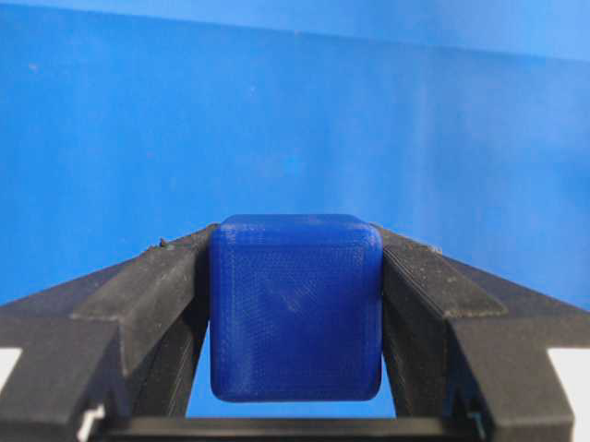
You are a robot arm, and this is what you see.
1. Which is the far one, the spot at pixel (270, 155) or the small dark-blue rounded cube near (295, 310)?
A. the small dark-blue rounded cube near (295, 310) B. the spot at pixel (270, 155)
B.
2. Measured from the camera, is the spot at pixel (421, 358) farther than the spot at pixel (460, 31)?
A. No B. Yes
A.
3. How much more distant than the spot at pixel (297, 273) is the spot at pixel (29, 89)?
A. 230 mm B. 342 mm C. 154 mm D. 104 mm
A.
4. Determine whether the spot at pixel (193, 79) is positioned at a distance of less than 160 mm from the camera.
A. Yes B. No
B.
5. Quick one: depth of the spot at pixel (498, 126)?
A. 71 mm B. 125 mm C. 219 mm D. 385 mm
D.
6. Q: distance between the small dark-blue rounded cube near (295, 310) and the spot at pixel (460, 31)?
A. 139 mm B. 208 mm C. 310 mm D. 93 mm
C.
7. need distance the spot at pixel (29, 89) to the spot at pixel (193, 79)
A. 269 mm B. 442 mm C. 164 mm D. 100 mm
D.
